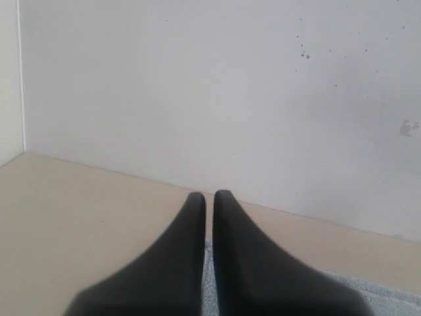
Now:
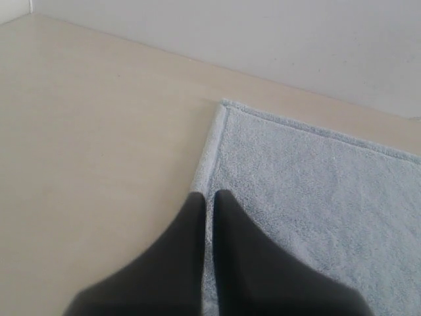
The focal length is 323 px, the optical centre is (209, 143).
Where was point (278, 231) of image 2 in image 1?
out of view
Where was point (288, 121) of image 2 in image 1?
hidden
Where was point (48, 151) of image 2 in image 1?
out of view
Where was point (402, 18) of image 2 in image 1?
[365, 150]
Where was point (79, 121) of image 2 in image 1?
[57, 291]
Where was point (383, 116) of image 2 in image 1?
[365, 238]
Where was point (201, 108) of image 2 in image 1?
hidden
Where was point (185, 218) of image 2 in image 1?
on the gripper
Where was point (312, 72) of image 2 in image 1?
[290, 197]
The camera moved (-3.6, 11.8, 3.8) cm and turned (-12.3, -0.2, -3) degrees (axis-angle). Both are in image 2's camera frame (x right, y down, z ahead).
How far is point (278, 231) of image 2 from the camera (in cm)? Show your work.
Match in image 1: out of view, so can't triangulate
Depth ≈ 35.3 cm
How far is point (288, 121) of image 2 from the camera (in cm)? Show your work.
Match in image 1: hidden, so can't triangulate
Depth ≈ 54.4 cm
